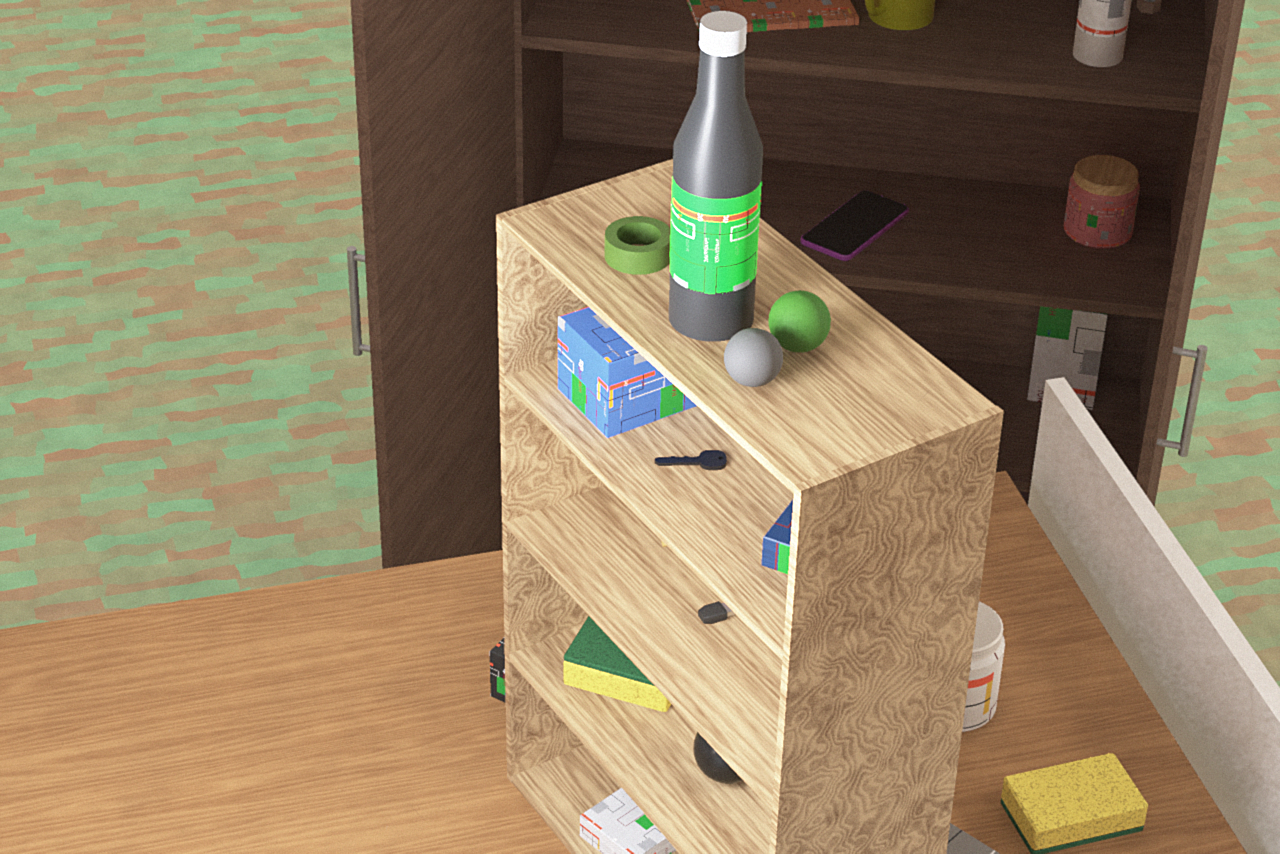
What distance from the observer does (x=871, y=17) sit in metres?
3.106

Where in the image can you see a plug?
(714, 612)

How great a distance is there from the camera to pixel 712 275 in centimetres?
170.9

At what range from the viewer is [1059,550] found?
2.572 m

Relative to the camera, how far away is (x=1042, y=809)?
2.152 meters

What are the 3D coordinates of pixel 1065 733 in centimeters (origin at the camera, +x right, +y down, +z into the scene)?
(38.5, 27.7, 227.4)

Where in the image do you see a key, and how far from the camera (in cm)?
(702, 460), 186.3 cm

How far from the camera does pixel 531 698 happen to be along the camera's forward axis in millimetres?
2168

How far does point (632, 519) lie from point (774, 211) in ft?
4.347

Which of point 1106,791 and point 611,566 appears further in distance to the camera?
point 1106,791

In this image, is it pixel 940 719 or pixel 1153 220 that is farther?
pixel 1153 220

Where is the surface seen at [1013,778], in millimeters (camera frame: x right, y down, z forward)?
(324, 305, 2182)

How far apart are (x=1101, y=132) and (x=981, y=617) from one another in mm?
1233

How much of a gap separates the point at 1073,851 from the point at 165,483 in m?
1.988

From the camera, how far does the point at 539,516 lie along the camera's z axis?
2.042m

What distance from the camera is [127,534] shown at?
12.137 feet

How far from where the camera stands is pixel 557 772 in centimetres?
221.3

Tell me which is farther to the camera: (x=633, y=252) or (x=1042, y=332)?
(x=1042, y=332)

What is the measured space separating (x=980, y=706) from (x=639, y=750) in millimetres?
378
